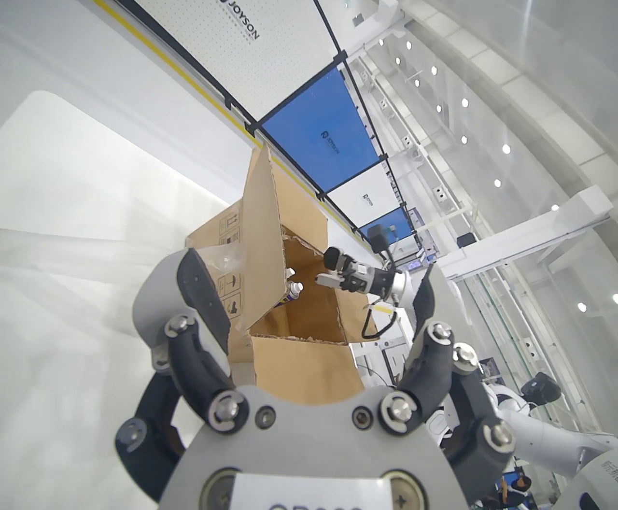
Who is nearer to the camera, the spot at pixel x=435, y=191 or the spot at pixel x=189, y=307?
The spot at pixel x=189, y=307.

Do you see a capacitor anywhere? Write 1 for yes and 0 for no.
0

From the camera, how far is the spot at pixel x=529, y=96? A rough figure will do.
432 cm.

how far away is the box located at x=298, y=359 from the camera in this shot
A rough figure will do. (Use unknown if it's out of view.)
34 cm.

